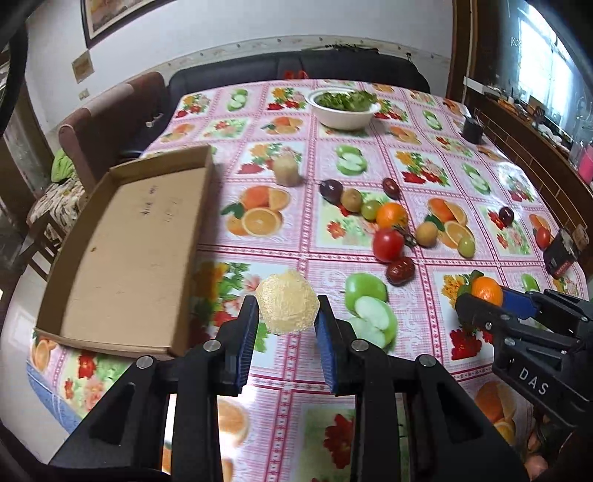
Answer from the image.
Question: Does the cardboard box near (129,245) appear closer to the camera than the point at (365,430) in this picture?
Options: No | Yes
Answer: No

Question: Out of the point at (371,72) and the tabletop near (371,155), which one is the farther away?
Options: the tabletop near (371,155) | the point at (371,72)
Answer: the point at (371,72)

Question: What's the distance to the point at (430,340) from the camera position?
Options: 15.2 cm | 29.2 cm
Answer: 15.2 cm

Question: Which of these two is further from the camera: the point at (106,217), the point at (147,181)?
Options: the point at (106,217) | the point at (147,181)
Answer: the point at (147,181)

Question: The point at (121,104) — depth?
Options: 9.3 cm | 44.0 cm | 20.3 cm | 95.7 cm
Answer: 95.7 cm

